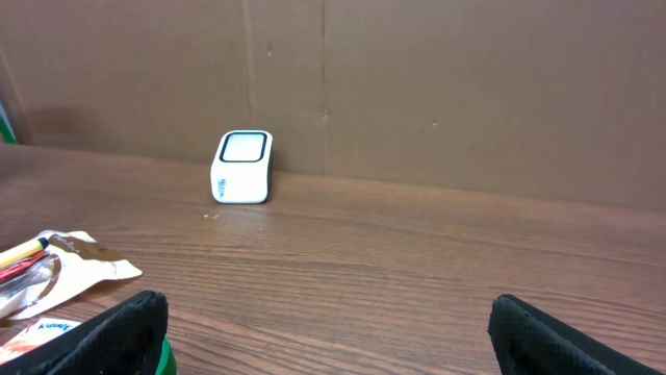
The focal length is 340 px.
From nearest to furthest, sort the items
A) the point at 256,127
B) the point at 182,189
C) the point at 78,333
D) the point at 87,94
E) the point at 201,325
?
the point at 78,333 < the point at 201,325 < the point at 182,189 < the point at 256,127 < the point at 87,94

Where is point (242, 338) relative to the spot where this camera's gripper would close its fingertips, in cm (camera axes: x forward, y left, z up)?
(21.6, 8.0, -10.6)

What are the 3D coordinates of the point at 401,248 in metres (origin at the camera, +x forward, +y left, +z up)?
(0.443, -0.093, -0.082)

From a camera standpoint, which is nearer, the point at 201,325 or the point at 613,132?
the point at 201,325

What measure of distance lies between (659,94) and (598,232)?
8.32 inches

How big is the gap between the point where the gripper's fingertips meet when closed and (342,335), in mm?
244

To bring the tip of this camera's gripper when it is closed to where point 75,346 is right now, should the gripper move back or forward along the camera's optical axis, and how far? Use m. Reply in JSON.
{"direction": "back", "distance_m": 0.031}

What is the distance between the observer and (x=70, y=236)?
1.386 feet

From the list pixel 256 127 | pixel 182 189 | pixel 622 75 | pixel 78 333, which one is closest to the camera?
pixel 78 333

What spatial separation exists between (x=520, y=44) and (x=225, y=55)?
1.600 feet

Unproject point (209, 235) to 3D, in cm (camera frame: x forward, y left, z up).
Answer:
(46.5, 16.6, -6.9)

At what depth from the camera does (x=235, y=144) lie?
0.571 metres

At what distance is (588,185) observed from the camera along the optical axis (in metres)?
0.546

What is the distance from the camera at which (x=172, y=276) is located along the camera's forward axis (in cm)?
38.7

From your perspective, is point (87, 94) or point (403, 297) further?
point (87, 94)

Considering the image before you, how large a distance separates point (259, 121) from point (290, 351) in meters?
0.457

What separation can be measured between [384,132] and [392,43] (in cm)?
14.7

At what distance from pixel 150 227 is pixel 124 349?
45.7cm

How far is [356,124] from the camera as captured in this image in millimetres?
605

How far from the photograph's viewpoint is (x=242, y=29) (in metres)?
0.586

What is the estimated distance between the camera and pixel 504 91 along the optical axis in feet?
1.706

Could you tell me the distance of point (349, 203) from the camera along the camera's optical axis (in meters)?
0.556

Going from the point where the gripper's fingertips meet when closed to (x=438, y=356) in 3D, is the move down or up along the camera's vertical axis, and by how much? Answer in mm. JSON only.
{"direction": "down", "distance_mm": 115}

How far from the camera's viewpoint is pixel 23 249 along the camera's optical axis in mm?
362

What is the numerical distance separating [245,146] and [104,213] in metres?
0.238

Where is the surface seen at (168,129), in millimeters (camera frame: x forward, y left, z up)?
(719, 346, 121)

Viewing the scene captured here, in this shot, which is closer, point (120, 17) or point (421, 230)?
point (421, 230)
